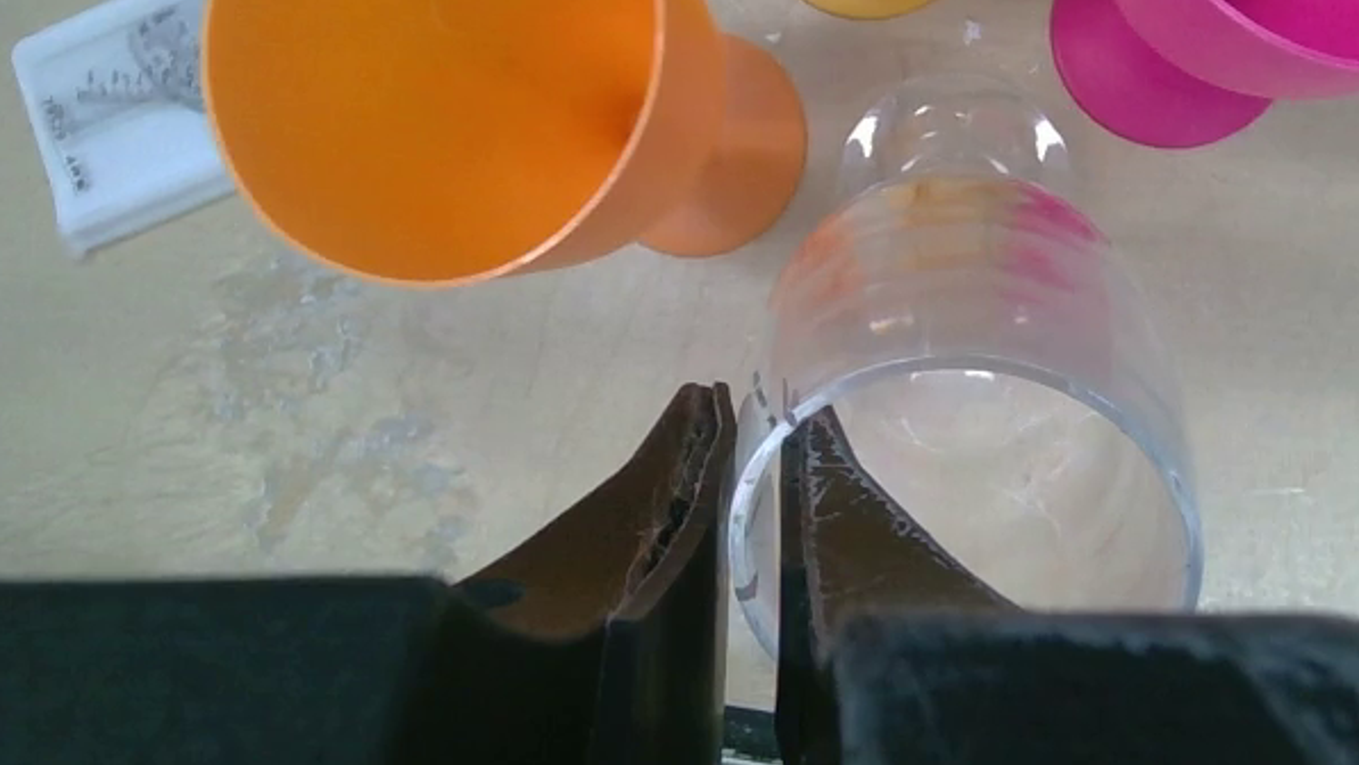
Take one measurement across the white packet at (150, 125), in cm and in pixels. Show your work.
Real size ≈ 8.3 cm
Endpoints: (101, 2), (185, 211)
Size in the image = √((185 − 101)² + (211 − 2)²) = 225 px
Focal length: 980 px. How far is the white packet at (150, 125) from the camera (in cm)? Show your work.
Depth = focal length × real size / size in the image = 980 × 8.3 / 225 = 36.2 cm
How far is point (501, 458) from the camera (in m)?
0.33
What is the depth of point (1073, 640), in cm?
3.2
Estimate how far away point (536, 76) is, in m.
0.25
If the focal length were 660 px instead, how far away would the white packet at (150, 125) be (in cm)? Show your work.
Depth = focal length × real size / size in the image = 660 × 8.3 / 225 = 24.3 cm
